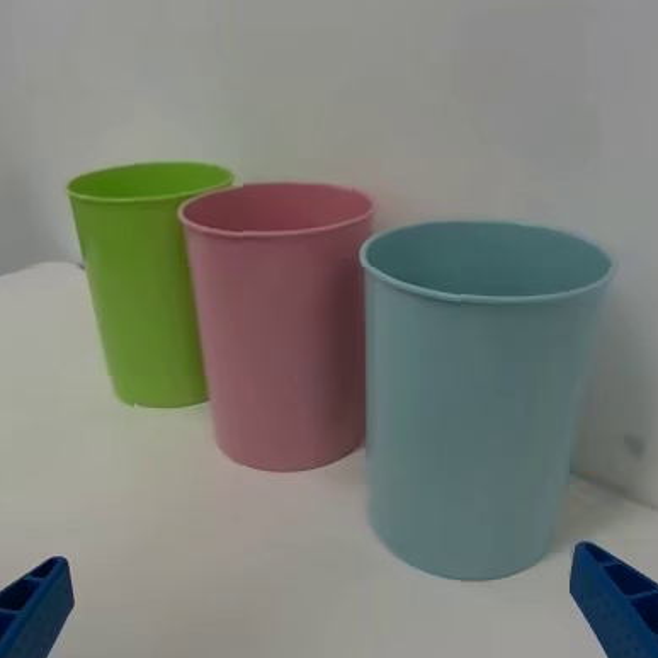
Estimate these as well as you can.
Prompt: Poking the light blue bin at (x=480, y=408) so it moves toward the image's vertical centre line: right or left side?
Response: Right

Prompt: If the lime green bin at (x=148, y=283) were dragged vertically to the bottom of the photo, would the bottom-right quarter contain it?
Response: No

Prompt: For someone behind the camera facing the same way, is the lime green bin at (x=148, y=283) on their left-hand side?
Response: Yes

